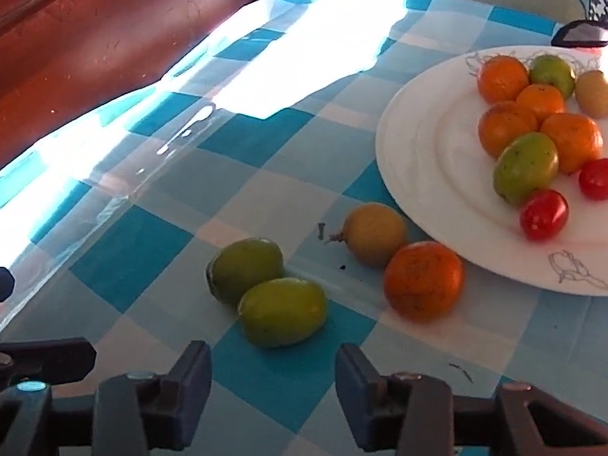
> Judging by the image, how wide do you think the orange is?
roughly 3.1cm
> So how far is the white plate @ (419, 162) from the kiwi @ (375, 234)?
About 5.9cm apart.
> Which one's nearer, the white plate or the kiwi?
The closer one is the kiwi.
